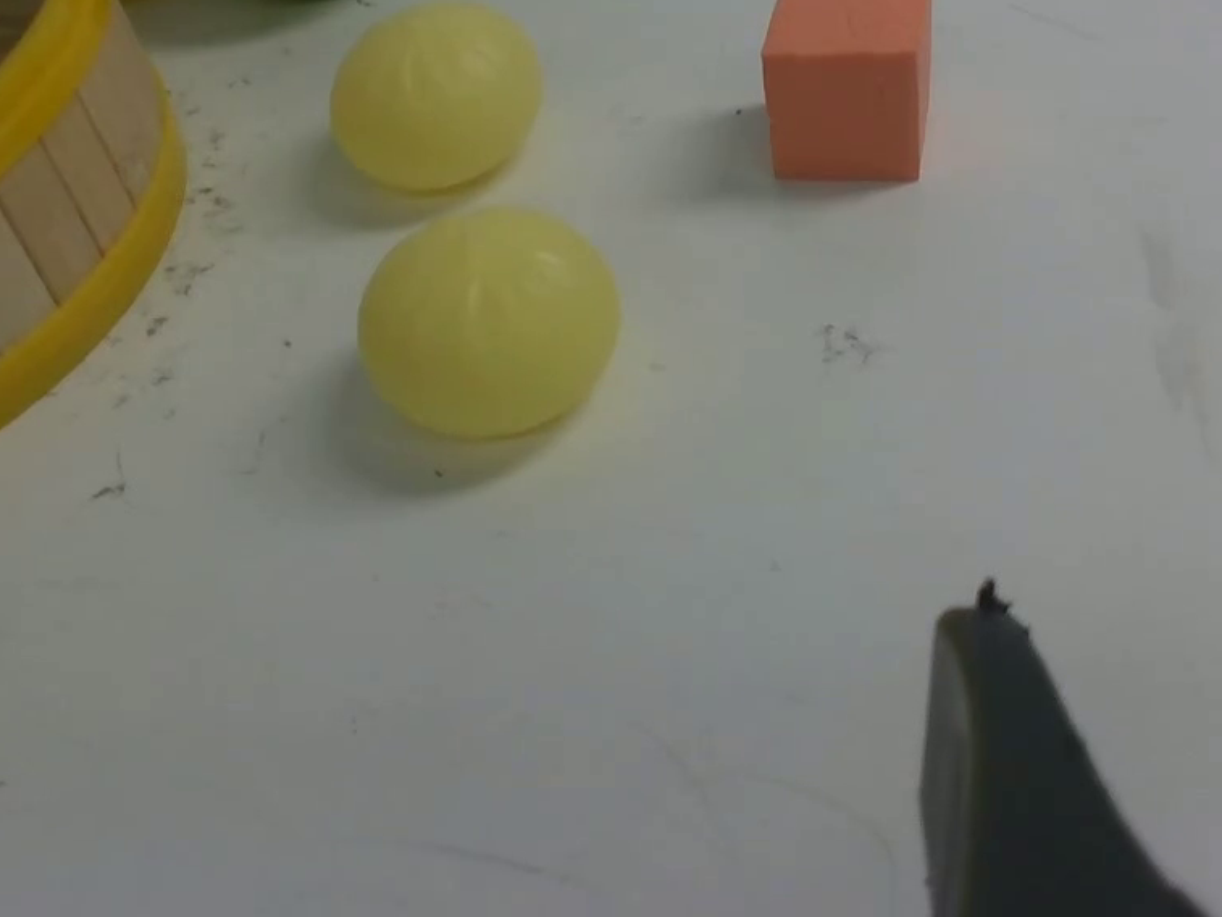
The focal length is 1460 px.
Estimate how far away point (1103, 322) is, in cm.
29.4
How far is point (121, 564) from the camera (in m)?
0.301
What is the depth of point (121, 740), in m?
0.269
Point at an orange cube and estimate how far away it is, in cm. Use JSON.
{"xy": [849, 31], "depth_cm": 32.1}
